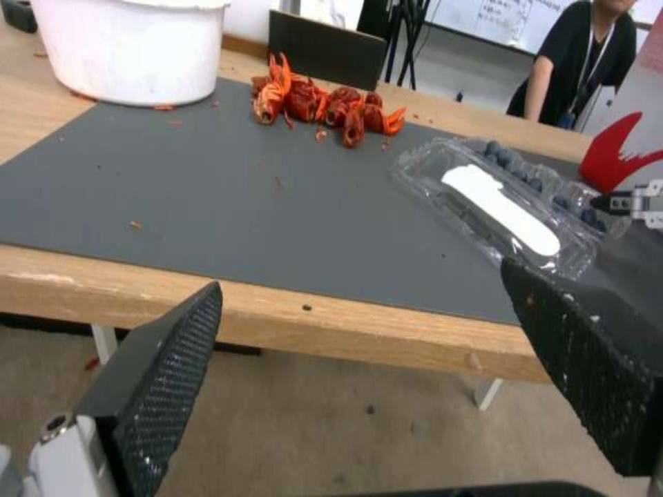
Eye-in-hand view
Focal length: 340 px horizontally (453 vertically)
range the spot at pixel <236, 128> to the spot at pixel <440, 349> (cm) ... 30.6
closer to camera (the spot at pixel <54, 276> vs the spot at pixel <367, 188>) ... spot at pixel <54, 276>
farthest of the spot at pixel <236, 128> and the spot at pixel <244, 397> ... spot at pixel <244, 397>
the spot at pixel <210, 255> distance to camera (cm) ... 23.6
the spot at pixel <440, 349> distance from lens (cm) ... 22.4
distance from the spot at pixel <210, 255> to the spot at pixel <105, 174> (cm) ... 12.2
